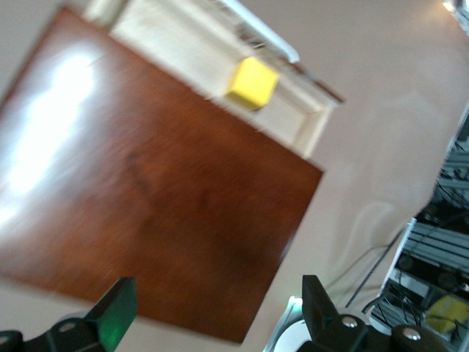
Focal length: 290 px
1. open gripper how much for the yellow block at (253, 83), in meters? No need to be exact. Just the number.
0.06
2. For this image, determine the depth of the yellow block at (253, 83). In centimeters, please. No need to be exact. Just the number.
38
